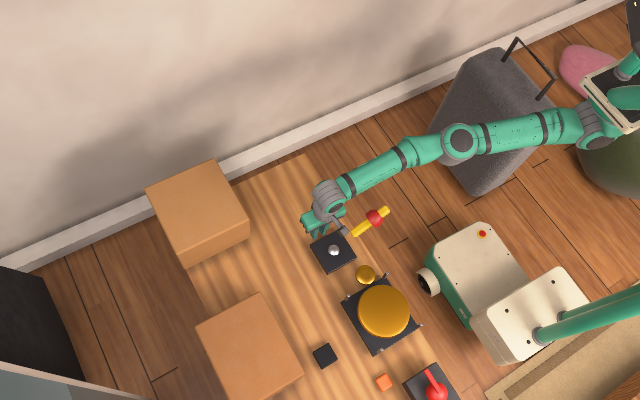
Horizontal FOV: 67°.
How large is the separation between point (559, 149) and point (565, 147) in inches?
1.77

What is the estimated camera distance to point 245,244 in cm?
166.2

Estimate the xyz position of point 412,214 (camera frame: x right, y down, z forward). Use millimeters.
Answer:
(503, 79, 2619)

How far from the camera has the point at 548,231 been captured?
265.7 cm

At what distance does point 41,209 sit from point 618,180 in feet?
9.34

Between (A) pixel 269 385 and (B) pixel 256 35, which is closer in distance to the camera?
(A) pixel 269 385

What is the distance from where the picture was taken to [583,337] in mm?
2394

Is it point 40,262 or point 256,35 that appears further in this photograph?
point 40,262

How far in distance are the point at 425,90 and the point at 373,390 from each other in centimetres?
201.1

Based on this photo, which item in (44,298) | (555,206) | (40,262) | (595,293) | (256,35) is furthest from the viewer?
(555,206)

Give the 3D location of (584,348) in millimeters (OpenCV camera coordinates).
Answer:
(1307, 734, 2378)

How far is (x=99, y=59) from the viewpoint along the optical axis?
1.61 meters

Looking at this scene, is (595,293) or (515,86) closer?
(515,86)

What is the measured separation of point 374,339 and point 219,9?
124.9 centimetres

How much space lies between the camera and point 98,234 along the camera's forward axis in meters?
2.34

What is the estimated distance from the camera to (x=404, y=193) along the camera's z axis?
2.67 metres

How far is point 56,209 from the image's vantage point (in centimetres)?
216.6

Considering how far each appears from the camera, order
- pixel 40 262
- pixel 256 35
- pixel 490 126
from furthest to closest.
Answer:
pixel 40 262 → pixel 256 35 → pixel 490 126

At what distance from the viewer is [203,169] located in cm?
159.1

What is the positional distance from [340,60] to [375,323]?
1399 mm

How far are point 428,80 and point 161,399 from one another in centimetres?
224.4

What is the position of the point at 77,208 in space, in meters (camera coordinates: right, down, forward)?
(-1.131, 0.040, 2.245)

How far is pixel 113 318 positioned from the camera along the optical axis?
2237 millimetres
